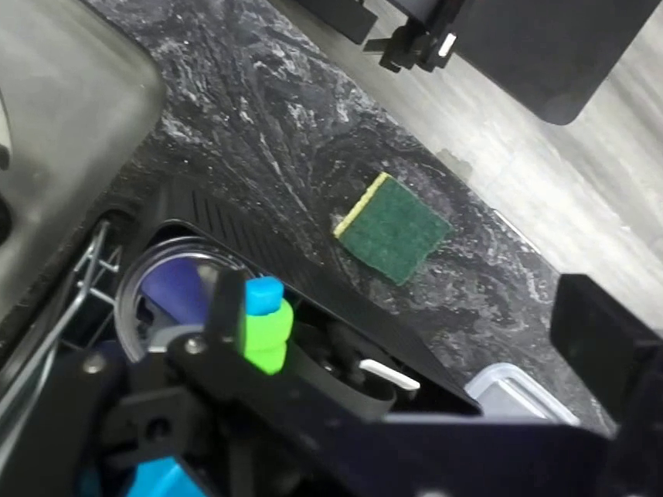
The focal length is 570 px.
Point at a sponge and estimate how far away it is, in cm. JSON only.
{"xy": [393, 229], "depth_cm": 49.0}
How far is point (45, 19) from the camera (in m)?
0.525
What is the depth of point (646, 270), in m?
1.781
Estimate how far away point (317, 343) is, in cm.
30.7
